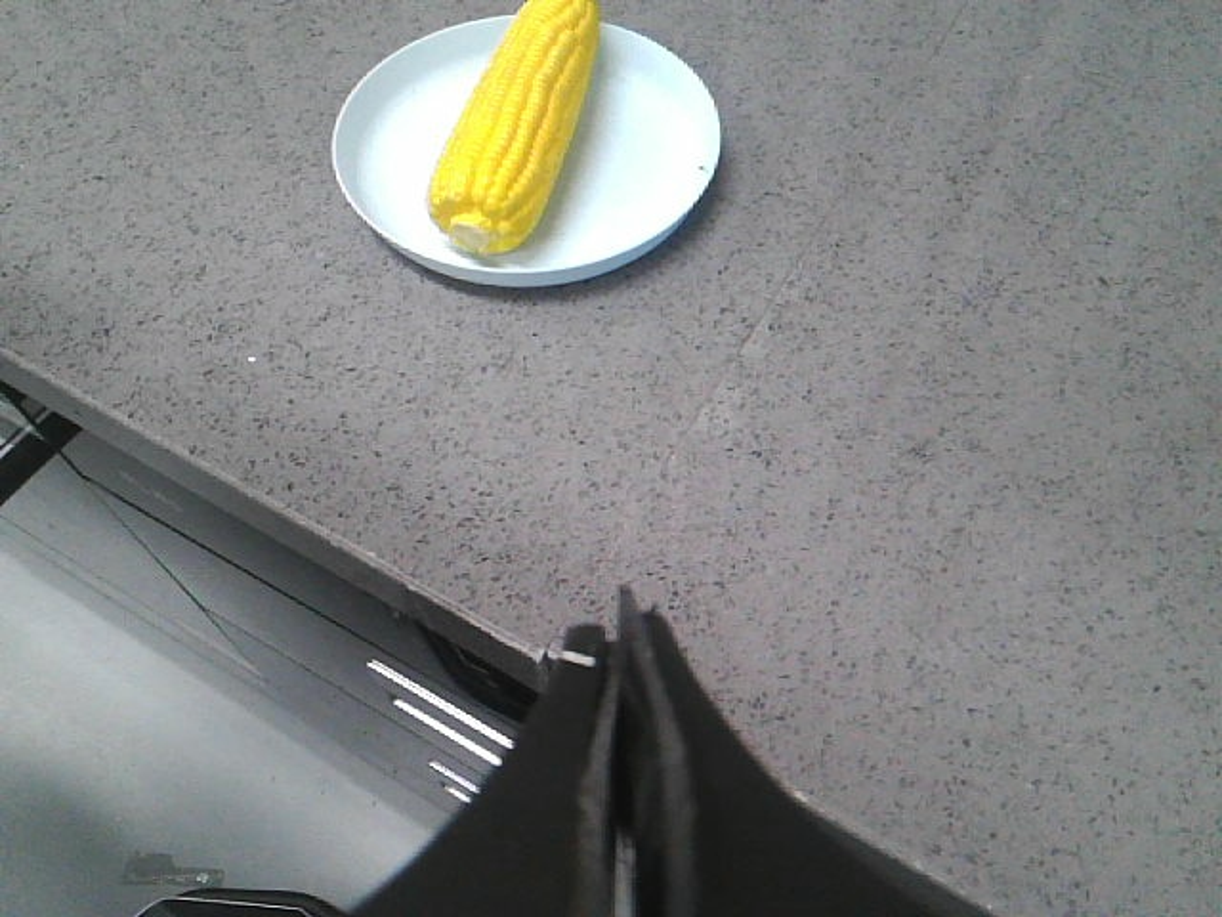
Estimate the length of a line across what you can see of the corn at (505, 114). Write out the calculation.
True size ~ 4.9 cm
Opposite edges: (469, 100), (570, 141)
Size in the image = sqrt((570 - 469)**2 + (141 - 100)**2) = 109 px
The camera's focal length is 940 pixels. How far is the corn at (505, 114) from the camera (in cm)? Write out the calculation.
Depth = focal length * true size / size in the image = 940 * 4.9 / 109 = 42.3 cm
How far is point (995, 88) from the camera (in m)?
0.498
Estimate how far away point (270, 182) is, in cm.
46.0
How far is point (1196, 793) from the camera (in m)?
0.304
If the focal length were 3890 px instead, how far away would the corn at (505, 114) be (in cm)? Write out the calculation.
Depth = focal length * true size / size in the image = 3890 * 4.9 / 109 = 174.9 cm
